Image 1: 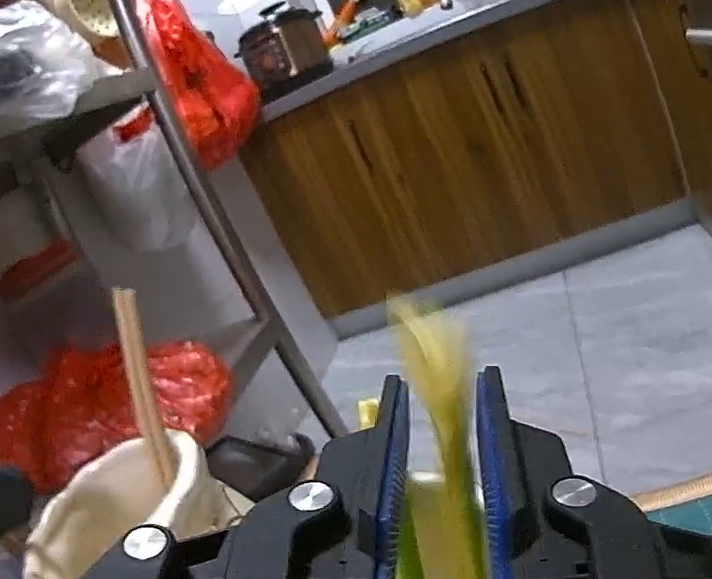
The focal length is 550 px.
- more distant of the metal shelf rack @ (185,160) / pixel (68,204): Pixel (68,204).
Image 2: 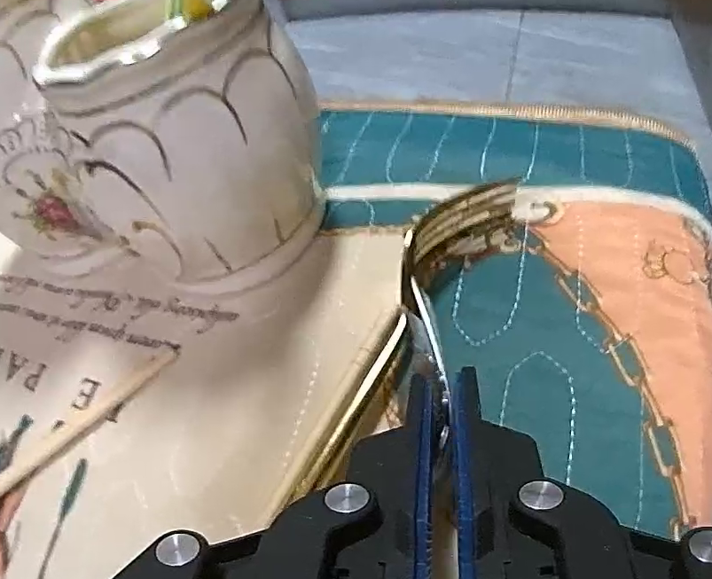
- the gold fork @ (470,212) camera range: 188mm.
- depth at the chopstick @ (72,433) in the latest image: 173mm.
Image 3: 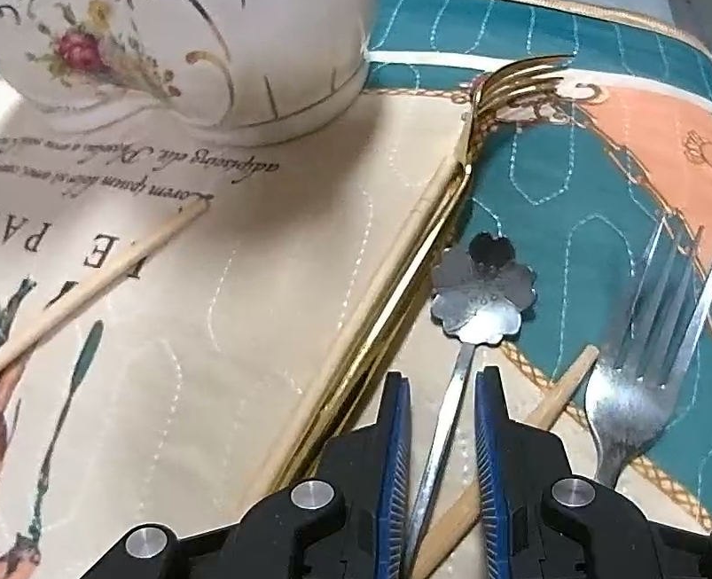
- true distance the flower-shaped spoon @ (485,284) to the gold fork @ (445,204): 30mm.
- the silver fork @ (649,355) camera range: 126mm.
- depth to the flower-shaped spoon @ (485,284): 144mm.
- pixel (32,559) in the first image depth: 148mm.
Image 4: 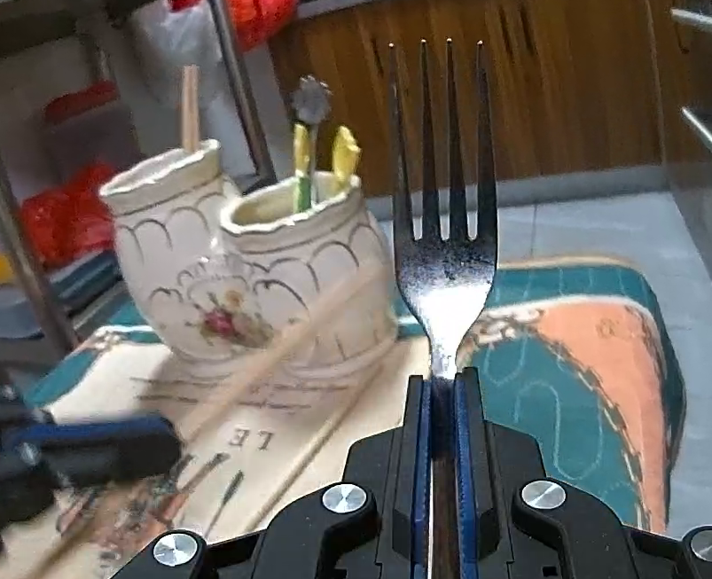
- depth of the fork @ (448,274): 140mm.
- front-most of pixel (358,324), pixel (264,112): Pixel (358,324).
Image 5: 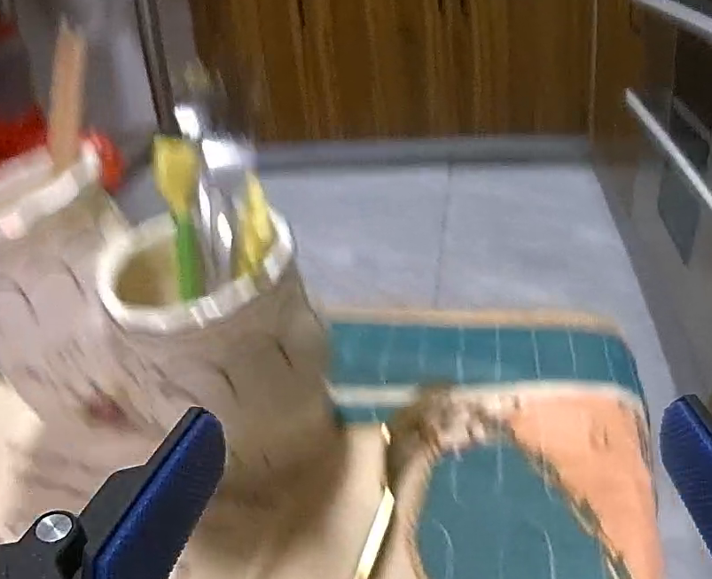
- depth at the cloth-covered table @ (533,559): 181mm.
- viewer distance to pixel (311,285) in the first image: 1788mm.
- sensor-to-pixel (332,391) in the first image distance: 1587mm.
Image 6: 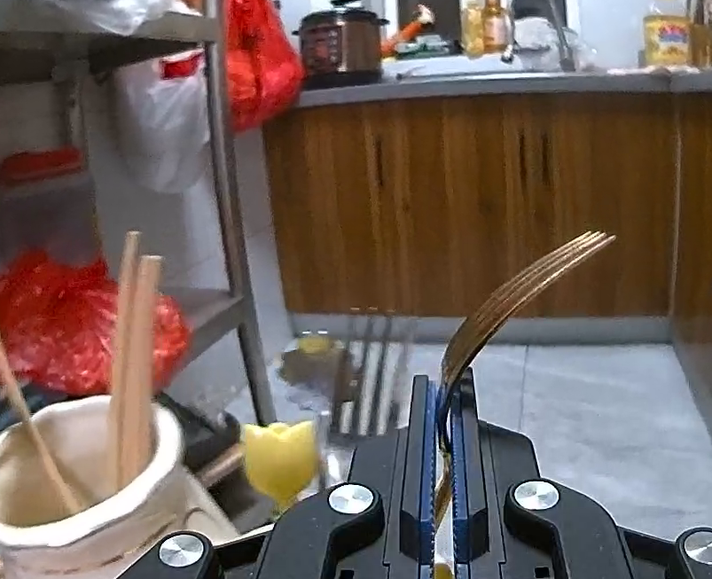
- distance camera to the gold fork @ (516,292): 119mm.
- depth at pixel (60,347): 547mm.
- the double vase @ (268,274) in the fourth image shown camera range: 277mm.
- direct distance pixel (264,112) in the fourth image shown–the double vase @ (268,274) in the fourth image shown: 1562mm.
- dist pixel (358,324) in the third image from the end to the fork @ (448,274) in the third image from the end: 157mm.
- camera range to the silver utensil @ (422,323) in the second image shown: 165mm.
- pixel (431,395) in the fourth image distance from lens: 116mm.
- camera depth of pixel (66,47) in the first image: 548mm.
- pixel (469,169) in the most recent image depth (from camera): 1463mm.
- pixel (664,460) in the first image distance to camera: 789mm.
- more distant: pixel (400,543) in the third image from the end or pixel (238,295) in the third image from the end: Pixel (238,295) in the third image from the end.
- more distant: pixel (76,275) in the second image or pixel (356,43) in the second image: Pixel (356,43) in the second image.
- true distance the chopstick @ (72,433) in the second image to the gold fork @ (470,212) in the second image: 164mm.
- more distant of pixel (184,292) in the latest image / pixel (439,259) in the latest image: Pixel (439,259) in the latest image.
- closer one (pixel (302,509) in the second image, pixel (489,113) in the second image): Pixel (302,509) in the second image.
